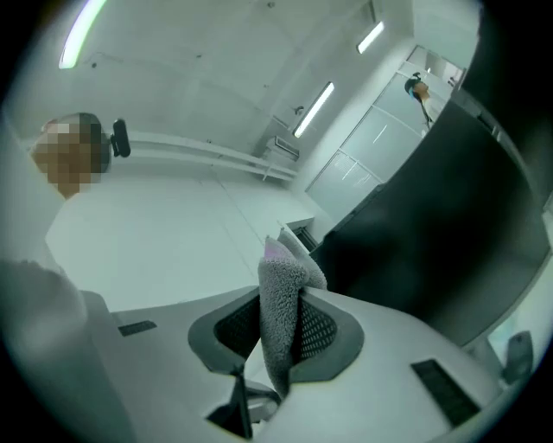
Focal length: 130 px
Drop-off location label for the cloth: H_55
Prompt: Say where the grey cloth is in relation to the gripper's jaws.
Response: Between the gripper's jaws

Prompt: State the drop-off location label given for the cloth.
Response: The drop-off location label for the cloth is H_55.

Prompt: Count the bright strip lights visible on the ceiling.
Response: There are three bright strip lights on the ceiling.

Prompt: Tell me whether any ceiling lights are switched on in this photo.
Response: Yes, there are ceiling lights switched on.

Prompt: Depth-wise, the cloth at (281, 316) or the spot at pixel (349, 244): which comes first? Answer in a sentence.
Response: The cloth at (281, 316) and the spot at pixel (349, 244) differ in depth, and the closer of them is the cloth at (281, 316).

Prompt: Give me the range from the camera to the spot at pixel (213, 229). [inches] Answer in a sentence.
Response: The distance between the lens and the spot at pixel (213, 229) is 47.2 inches.

